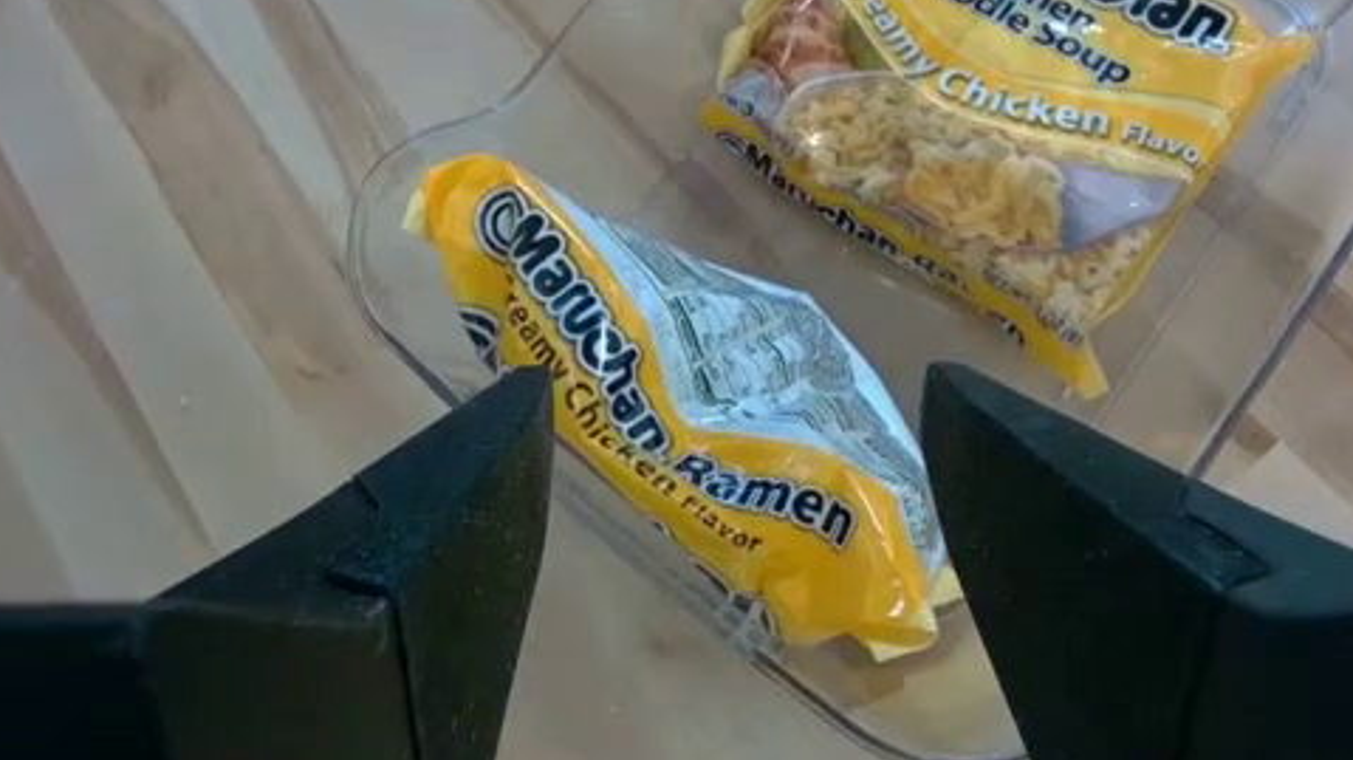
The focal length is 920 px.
1. So how far away from us is the yellow Maruchan packet at pixel x=724, y=408 in this picture? (in centimeters) Just the number.
18.4
2. What is the longest measurement of the yellow Maruchan packet at pixel x=724, y=408? (in centimeters) Just the number.
12.1
